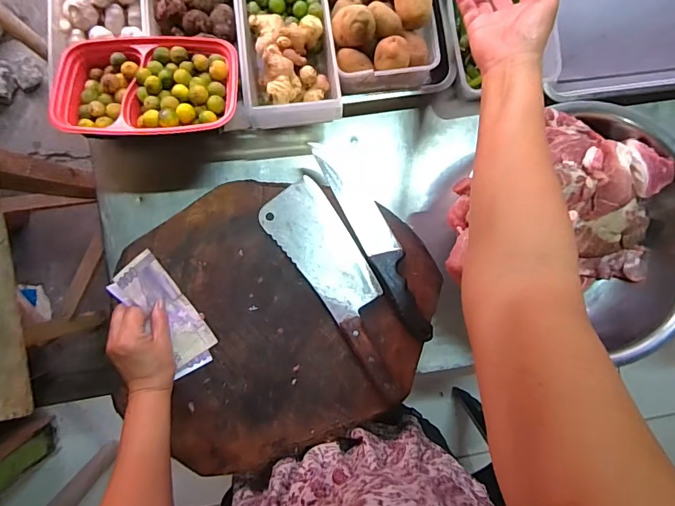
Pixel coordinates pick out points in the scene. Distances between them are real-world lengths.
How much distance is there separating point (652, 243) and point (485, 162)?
48.4cm

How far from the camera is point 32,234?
132.9cm

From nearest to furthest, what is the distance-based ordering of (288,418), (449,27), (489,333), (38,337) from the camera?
(489,333) → (288,418) → (449,27) → (38,337)

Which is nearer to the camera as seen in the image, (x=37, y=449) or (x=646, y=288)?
(x=646, y=288)

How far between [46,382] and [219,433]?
0.981m

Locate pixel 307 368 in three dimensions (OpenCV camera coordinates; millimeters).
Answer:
(-42, 161, 597)

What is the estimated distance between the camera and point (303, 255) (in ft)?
1.954

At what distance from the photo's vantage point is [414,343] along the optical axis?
23.60 inches

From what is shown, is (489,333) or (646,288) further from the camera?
(646,288)

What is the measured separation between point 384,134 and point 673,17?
1.776 ft

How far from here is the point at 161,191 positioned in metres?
0.675

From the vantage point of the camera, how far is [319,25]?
1.999ft

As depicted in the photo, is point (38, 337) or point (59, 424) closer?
point (38, 337)

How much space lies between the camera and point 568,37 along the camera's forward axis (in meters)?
0.728

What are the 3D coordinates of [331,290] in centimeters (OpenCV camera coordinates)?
(-0.9, 5.2, 59.7)

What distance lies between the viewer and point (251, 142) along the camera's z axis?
692mm

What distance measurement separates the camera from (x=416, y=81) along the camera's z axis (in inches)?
26.27

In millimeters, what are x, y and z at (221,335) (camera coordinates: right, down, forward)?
(-158, 112, 582)

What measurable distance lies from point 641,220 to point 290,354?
0.575 meters

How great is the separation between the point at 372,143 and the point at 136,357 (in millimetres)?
471

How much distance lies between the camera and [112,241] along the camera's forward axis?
0.664m

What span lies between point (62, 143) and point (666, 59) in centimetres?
165.8

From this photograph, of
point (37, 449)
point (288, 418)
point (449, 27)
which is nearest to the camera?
point (288, 418)
